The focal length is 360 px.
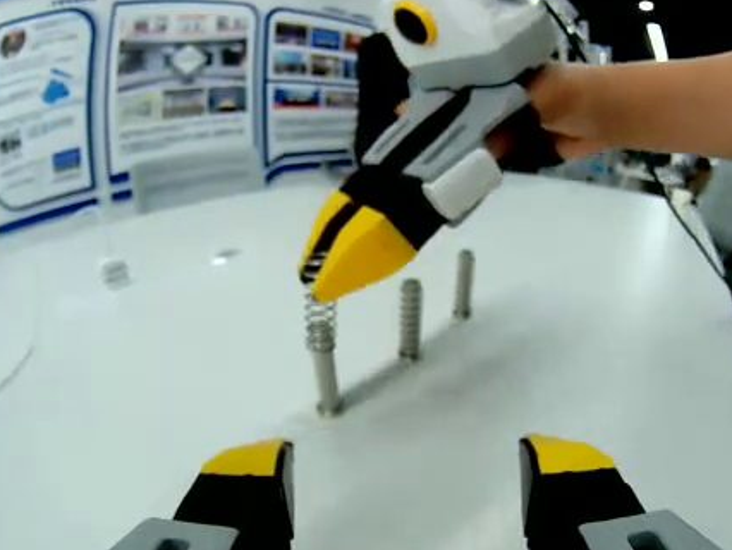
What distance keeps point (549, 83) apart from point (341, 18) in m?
2.779

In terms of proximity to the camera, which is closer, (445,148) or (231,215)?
(445,148)

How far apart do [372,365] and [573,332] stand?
0.562ft

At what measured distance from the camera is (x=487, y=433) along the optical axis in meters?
0.179

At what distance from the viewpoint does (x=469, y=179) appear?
0.466 feet

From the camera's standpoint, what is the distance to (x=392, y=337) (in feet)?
0.922

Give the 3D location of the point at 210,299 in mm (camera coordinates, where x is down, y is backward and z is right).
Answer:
(26, -353, -161)

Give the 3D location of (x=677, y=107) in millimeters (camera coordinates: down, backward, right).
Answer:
(-97, -134, 175)

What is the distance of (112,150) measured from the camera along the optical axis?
1569 millimetres

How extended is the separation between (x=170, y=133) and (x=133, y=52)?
0.567 metres

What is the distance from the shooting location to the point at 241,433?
7.29 inches

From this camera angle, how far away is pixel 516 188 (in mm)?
1095

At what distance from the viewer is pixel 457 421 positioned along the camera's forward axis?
19.0 centimetres

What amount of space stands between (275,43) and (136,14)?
0.971m

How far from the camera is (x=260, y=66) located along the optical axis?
200.0cm

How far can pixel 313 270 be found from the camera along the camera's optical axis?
0.181m

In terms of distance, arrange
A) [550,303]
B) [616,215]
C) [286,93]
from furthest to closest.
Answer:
[286,93], [616,215], [550,303]

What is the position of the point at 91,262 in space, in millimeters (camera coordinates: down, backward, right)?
(-20, -484, -461)

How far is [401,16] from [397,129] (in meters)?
0.066

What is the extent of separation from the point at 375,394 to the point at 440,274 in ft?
0.699

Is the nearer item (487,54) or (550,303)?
(487,54)

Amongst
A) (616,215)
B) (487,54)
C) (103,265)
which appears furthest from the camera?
(616,215)

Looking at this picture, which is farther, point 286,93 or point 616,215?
point 286,93
